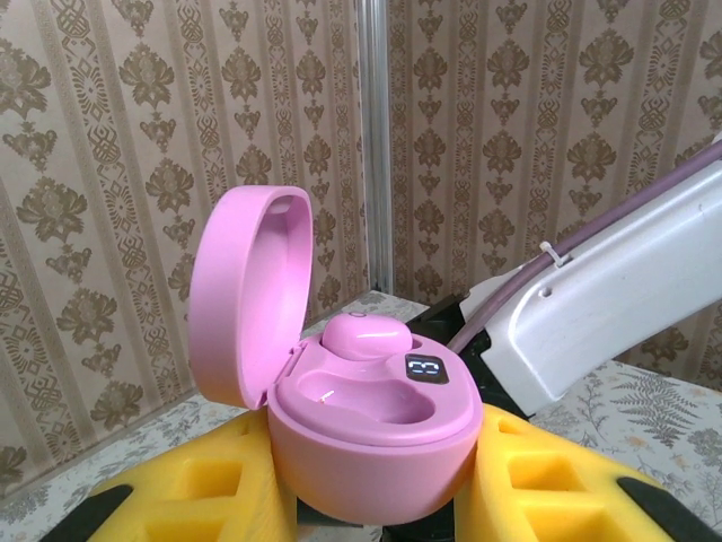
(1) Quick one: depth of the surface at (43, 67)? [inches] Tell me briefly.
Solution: Relative to the camera, the surface at (43, 67) sits at a depth of 18 in.
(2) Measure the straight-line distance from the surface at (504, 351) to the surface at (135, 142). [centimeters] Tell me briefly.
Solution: The distance from the surface at (504, 351) to the surface at (135, 142) is 53 cm.
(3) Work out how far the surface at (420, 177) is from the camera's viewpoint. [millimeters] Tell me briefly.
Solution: Along the camera's viewing axis, the surface at (420, 177) is 860 mm out.
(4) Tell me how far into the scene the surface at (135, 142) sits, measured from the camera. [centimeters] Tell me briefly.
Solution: Relative to the camera, the surface at (135, 142) sits at a depth of 55 cm.
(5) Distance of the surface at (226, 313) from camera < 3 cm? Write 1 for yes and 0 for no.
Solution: 0
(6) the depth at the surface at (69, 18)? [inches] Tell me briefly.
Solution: The depth of the surface at (69, 18) is 18 in.
